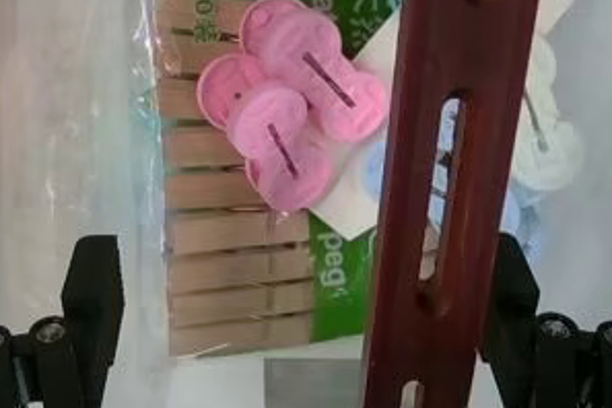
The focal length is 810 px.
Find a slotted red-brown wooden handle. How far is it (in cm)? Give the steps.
Position in the image: (462, 52)
Edges: (399, 44), (525, 63)
Span in pixels = √((525 − 399)² + (63 − 44)²) = 127 px
True span ≈ 1.9 cm
Distance = focal length × true span / span in pixels = 810 × 1.9 / 127 = 12.1 cm
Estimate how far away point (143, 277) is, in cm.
31.3
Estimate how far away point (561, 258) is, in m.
0.298
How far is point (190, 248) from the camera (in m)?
0.277
